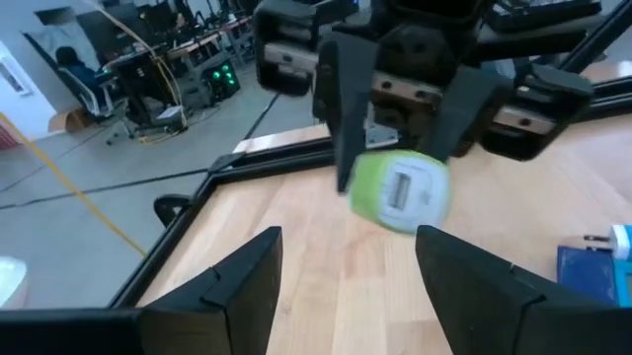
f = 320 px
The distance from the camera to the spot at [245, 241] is 42.7 centimeters.
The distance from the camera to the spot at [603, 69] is 51.3 centimeters.
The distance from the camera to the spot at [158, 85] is 422.0 centimeters.
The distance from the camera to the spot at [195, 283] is 6.7 centimeters.
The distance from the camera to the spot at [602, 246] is 26.6 centimeters.
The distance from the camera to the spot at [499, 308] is 6.4 centimeters.
